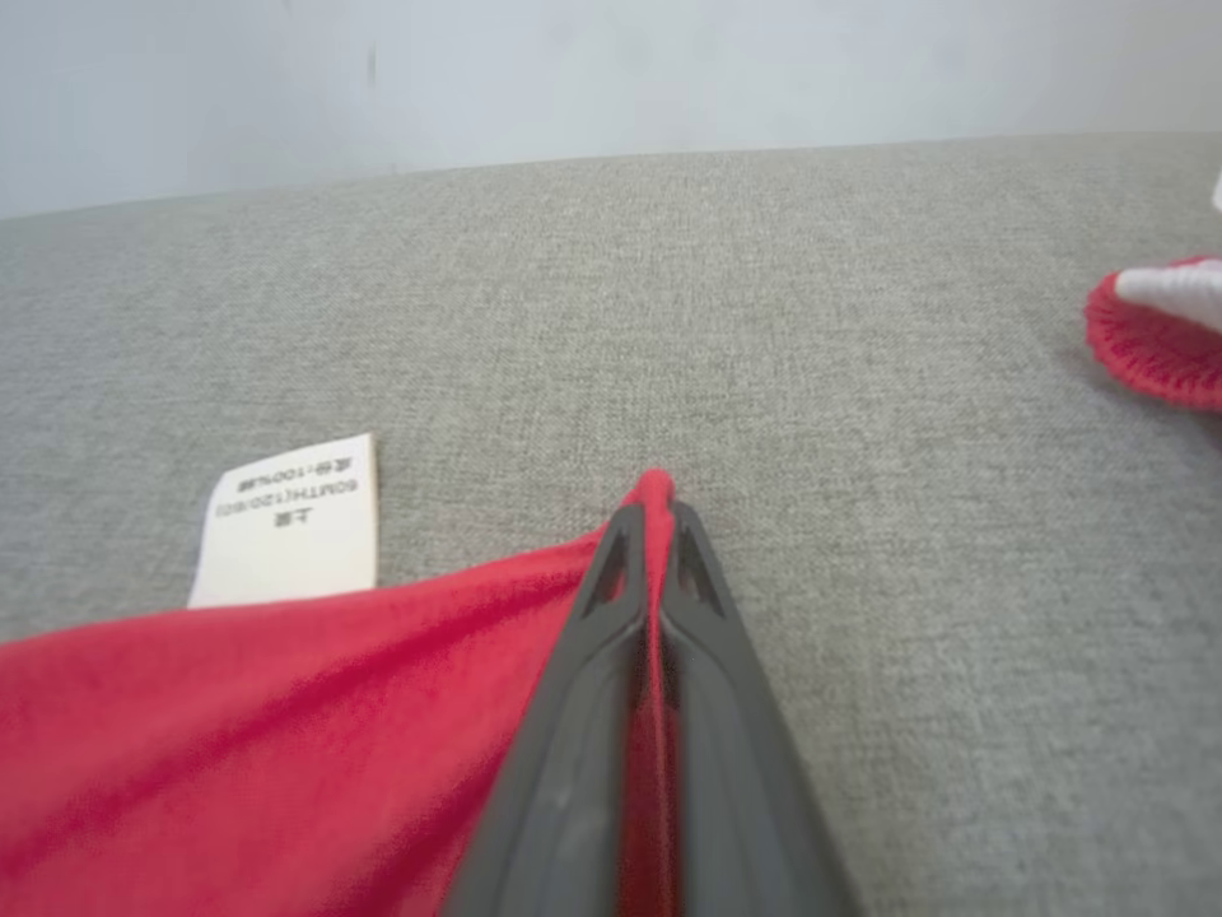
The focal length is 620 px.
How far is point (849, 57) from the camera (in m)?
0.324
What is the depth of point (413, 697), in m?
0.090
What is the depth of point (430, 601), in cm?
9.7
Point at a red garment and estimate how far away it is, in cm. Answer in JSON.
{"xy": [220, 759], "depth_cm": 8.6}
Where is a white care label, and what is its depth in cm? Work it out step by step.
Location: (288, 536)
Endpoints: (204, 528), (375, 511)
Span in the image = sqrt((375 - 204)^2 + (528 - 511)^2) = 172 px
Actual span ≈ 3.0 cm
Distance from the camera = focal length * actual span / span in the image = 620 * 3.0 / 172 = 10.8 cm
